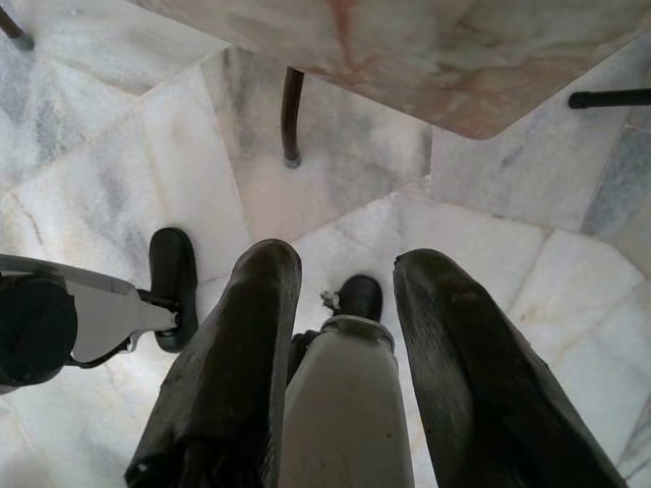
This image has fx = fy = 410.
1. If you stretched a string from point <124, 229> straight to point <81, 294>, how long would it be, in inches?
That's roughly 12.7 inches.
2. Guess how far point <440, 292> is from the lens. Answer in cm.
Looks like 7.6 centimeters.
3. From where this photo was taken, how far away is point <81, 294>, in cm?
37.7 centimeters.
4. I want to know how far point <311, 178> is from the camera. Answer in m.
0.643 meters or so.
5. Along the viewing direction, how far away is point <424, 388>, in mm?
About 81 millimeters from the camera.
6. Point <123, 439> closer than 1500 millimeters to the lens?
Yes
